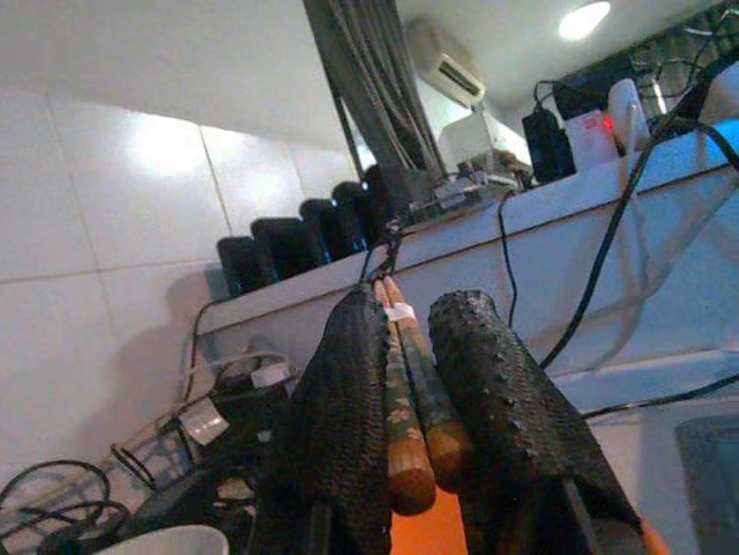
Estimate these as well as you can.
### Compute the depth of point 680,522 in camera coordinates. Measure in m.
About 0.291 meters

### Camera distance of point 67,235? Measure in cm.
About 67.2 centimeters

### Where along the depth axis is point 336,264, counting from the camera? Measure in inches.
About 24.8 inches

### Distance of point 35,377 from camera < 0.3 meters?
No

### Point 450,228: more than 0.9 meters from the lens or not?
No

